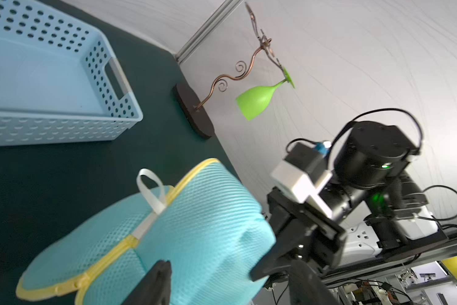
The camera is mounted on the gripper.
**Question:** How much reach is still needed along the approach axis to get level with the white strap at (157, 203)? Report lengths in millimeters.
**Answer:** Close to 82mm.

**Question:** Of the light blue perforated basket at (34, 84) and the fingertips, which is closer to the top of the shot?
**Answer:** The light blue perforated basket at (34, 84) is closer to the top edge than the fingertips.

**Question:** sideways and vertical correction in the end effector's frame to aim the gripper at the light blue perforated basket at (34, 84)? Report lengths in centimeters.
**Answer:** Move the gripper 32.6cm left and 3.2cm up.

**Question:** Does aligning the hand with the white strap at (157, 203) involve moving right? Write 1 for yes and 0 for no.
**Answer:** 0

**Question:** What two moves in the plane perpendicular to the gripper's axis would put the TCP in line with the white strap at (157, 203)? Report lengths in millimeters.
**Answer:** It's 64mm left and 28mm down in the gripper's frame.

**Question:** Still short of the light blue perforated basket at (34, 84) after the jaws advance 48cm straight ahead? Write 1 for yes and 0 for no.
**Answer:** 0

